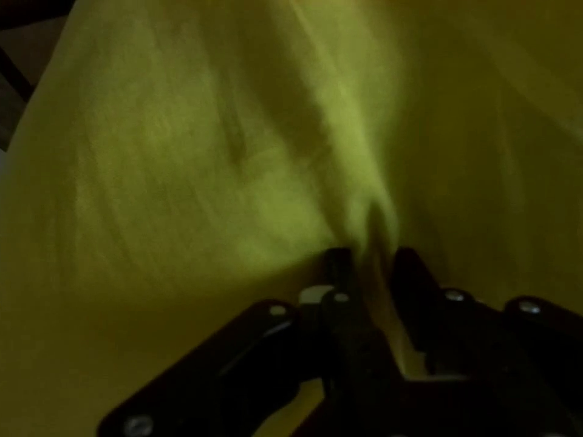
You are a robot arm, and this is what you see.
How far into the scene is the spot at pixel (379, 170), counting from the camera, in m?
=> Approximately 0.142 meters.
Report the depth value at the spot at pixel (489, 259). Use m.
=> Approximately 0.147 meters.
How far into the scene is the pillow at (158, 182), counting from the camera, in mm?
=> Approximately 146 millimeters.
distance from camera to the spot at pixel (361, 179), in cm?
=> Approximately 14.0 centimeters.
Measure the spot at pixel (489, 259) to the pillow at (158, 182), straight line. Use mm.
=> Approximately 112 millimeters.
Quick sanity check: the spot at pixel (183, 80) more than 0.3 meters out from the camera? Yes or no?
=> No.
